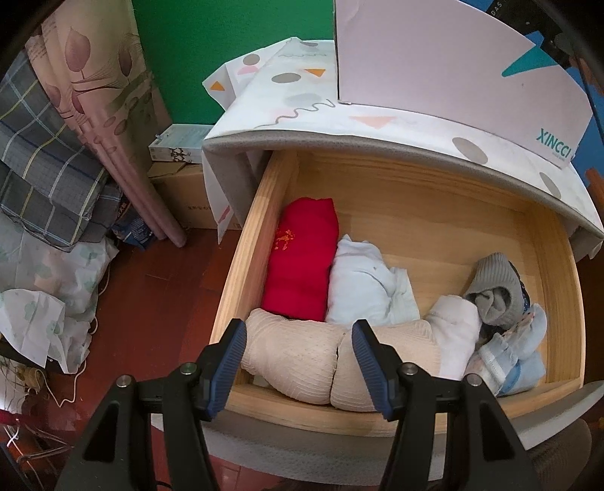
- camera-to-spot at (x=167, y=327) distance: 0.566m
- the spot at (x=360, y=418) depth estimate: 0.120m
- farther item, the spot at (x=437, y=186) vs the spot at (x=259, y=139): the spot at (x=437, y=186)
- camera-to-spot at (x=218, y=253) distance: 0.644m
- the spot at (x=239, y=445) depth: 0.087m
- the spot at (x=284, y=89) distance to camera: 0.180m
